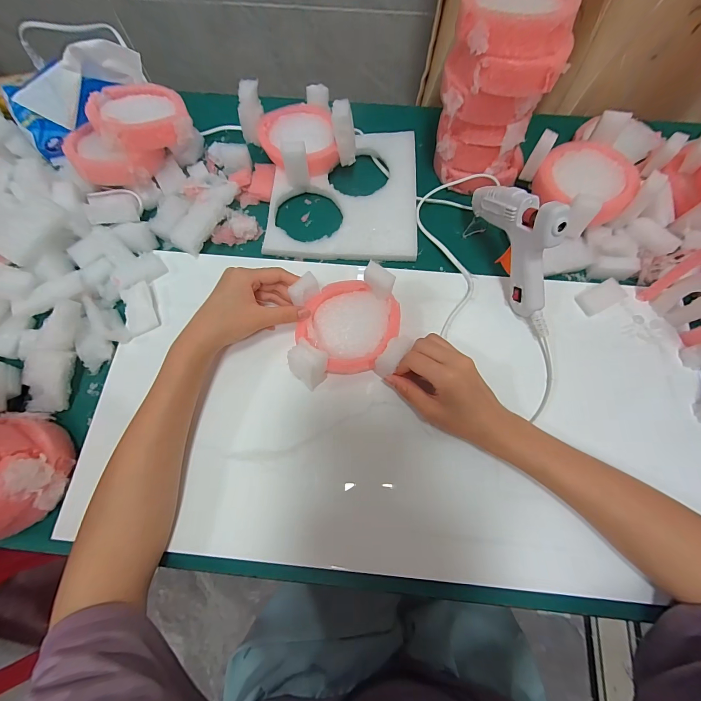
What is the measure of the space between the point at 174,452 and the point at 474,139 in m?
0.440

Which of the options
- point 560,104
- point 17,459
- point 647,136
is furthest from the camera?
point 560,104

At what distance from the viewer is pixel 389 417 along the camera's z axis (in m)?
0.313

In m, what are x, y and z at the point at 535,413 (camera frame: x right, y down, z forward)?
(0.179, 0.061, 0.315)

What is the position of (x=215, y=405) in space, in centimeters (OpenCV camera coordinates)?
(-13.4, 5.5, 32.3)

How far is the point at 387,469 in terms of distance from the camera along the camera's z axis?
0.969 ft

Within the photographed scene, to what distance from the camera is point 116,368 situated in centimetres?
33.5

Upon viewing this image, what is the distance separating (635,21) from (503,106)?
0.734 feet

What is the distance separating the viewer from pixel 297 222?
40.5cm

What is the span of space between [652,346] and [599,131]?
0.822 ft

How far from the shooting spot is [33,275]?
33.4cm

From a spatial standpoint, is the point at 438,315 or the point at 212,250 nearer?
the point at 438,315

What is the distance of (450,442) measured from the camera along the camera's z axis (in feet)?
0.998

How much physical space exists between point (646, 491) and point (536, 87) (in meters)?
0.364

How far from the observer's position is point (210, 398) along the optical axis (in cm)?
32.4

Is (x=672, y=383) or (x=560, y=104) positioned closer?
(x=672, y=383)

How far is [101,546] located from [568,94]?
2.403ft

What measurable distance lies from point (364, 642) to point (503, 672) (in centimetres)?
16.2

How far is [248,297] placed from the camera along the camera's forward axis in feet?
0.987

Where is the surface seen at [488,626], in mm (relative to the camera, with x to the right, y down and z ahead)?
(161, 322, 381)

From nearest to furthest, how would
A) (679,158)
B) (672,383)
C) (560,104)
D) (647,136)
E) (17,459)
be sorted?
(17,459), (672,383), (679,158), (647,136), (560,104)

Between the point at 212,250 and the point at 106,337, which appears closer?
the point at 106,337

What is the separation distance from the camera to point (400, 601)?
1.272 feet
